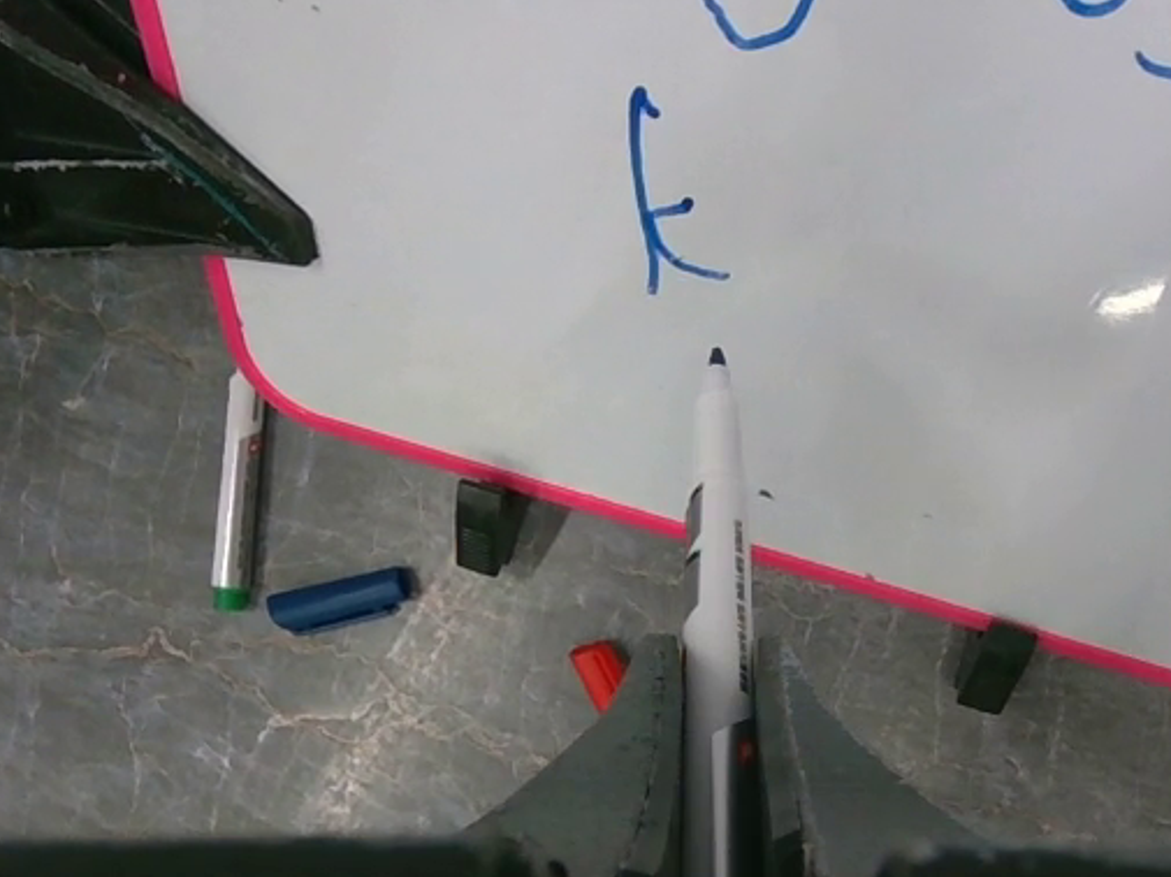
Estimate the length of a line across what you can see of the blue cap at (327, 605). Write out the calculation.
Real size ≈ 4.4 cm
Edge pixels: (271, 618), (412, 586)
Size in the image = √((412 - 271)² + (618 - 586)²) = 145 px
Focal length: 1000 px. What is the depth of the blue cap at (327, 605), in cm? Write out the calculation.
Distance from the camera = focal length × real size / size in the image = 1000 × 4.4 / 145 = 30.3 cm
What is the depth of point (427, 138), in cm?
22.5
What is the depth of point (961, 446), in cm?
24.2
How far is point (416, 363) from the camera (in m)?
0.273
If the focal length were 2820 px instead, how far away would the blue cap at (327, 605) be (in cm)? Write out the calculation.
Distance from the camera = focal length × real size / size in the image = 2820 × 4.4 / 145 = 85.6 cm
